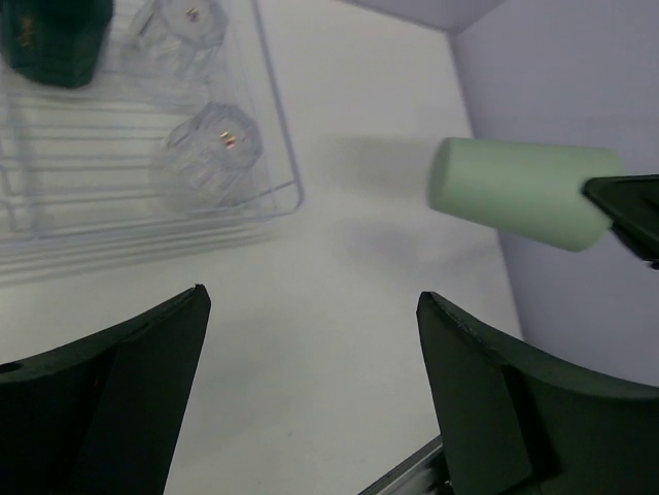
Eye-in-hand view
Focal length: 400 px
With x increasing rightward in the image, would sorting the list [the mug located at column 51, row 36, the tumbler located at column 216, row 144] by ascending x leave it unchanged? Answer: yes
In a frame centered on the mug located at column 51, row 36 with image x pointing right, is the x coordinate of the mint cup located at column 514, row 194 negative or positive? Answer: positive
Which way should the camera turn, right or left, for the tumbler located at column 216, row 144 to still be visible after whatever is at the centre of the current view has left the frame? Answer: left
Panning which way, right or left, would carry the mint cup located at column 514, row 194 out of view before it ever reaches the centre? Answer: left
